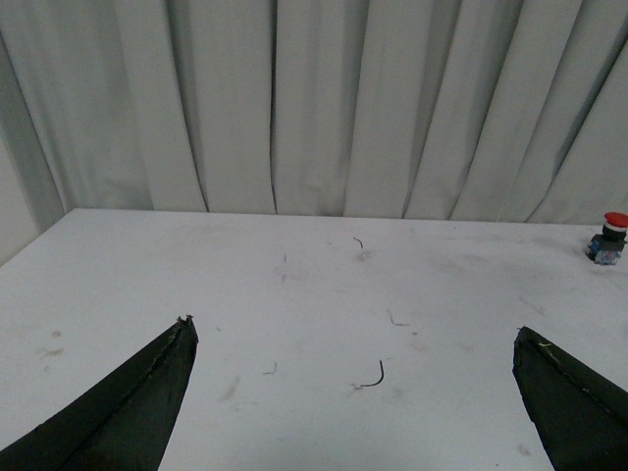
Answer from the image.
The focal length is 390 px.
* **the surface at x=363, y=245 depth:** 62.5 cm.
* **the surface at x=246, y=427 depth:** 35.0 cm.
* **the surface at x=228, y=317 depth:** 47.6 cm.
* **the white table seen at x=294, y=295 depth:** 51.5 cm.
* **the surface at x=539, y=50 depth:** 51.5 cm.
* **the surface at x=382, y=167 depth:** 63.3 cm.
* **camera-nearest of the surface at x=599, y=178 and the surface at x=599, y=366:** The surface at x=599, y=366.
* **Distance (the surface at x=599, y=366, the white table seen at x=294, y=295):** 35.7 cm.
